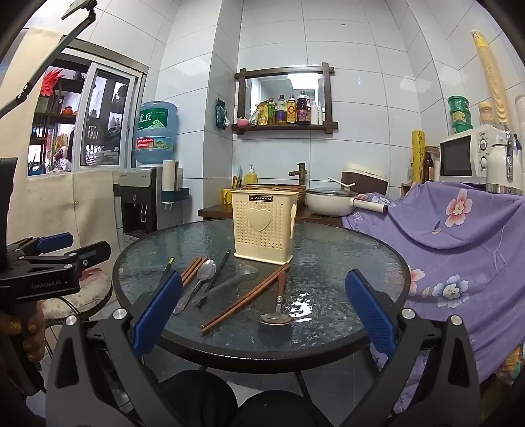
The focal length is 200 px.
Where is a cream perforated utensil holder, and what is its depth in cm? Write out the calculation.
Pixel: (263, 214)
Opposite edges: (260, 261), (264, 190)
Span in pixels = √((264 - 260)² + (261 - 190)²) = 71 px
True span ≈ 16.0 cm
Distance from the camera = focal length · true span / span in pixels = 200 · 16.0 / 71 = 45.1 cm
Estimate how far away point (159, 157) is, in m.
1.06
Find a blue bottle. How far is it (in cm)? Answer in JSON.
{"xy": [157, 126], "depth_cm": 97.7}
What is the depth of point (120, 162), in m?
1.06
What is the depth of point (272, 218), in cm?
42.1
